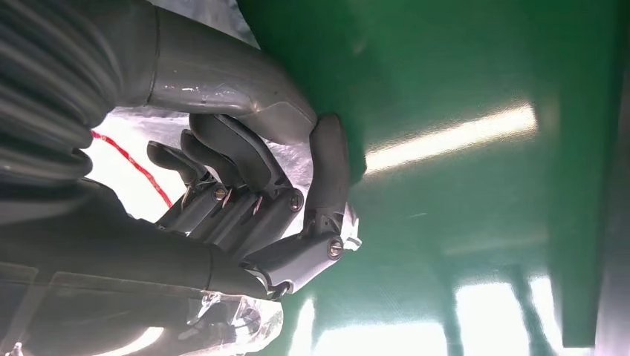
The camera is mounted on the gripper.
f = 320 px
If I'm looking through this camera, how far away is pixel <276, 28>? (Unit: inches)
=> 5.4 inches
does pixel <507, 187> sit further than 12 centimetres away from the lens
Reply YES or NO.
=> YES
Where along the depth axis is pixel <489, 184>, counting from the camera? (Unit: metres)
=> 0.153 metres
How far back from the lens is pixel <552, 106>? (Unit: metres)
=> 0.126 metres
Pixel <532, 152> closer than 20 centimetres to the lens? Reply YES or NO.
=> YES
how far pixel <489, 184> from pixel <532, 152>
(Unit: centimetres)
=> 2.3 centimetres
